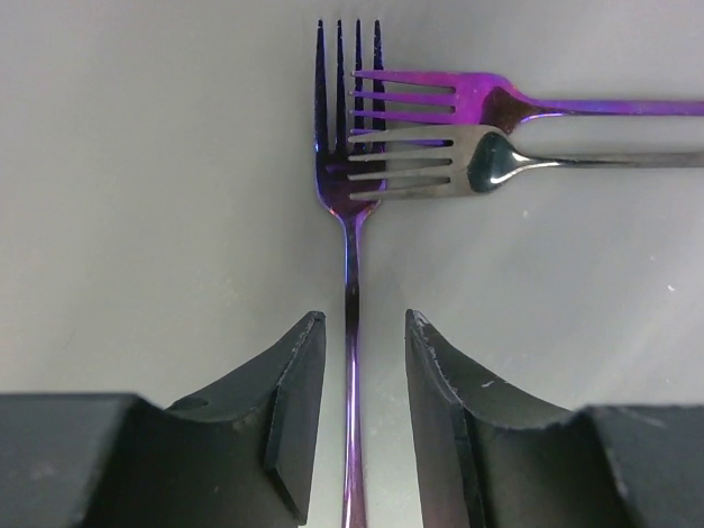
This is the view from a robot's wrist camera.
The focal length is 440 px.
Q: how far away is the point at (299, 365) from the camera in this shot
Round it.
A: In this image, the depth of the point at (299, 365) is roughly 4 inches.
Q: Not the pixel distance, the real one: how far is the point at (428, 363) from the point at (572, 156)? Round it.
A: Taking depth into account, the point at (428, 363) and the point at (572, 156) are 4 inches apart.
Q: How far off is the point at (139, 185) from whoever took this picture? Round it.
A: Relative to the camera, the point at (139, 185) sits at a depth of 6 inches.
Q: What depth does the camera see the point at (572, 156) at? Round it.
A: The point at (572, 156) appears at a camera distance of 6 inches.
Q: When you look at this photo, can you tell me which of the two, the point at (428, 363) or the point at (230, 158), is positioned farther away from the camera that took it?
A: Looking at the point at (428, 363) and the point at (230, 158), the one further back is the point at (230, 158).
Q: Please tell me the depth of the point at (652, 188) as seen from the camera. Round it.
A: The point at (652, 188) lies at roughly 6 inches from the camera.
